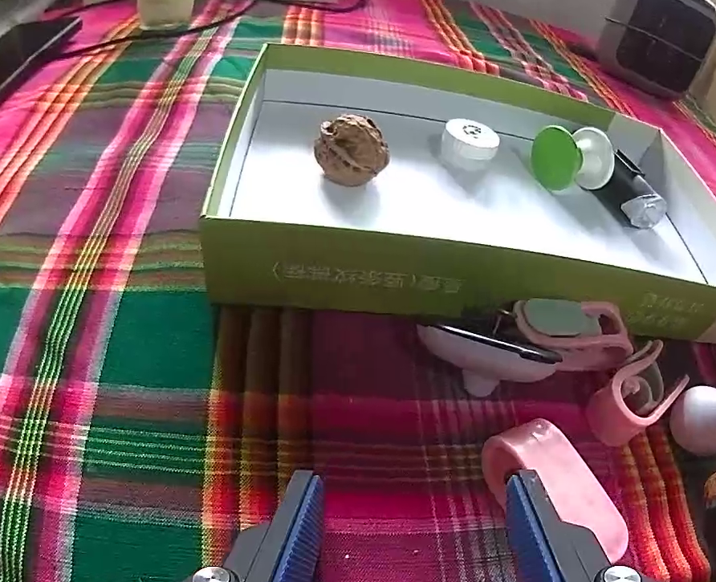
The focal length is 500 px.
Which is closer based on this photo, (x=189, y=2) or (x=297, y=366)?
(x=297, y=366)

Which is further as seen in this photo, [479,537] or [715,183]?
[715,183]

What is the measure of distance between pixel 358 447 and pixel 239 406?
3.6 centimetres

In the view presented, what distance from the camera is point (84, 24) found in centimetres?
33.6

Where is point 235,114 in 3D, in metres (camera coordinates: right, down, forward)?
(-0.046, -0.066, 0.172)

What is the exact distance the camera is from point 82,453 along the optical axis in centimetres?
12.0

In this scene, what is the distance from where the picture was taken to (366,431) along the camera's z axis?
13.8 centimetres

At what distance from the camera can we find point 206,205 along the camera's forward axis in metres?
0.13

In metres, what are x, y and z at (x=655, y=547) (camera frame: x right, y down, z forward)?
(0.094, 0.079, 0.120)

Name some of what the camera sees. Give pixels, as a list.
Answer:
- pink clip (563,490)

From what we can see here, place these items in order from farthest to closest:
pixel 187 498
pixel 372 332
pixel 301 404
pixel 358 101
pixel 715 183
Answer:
pixel 715 183
pixel 358 101
pixel 372 332
pixel 301 404
pixel 187 498

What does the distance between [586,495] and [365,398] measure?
7.0cm

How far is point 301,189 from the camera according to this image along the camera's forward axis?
0.20 m

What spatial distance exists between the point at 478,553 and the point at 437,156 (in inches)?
7.24

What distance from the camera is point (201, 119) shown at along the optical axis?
0.769 feet

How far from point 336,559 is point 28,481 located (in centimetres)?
9.1

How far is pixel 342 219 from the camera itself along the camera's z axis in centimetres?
19.4

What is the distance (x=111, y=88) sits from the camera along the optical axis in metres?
0.25
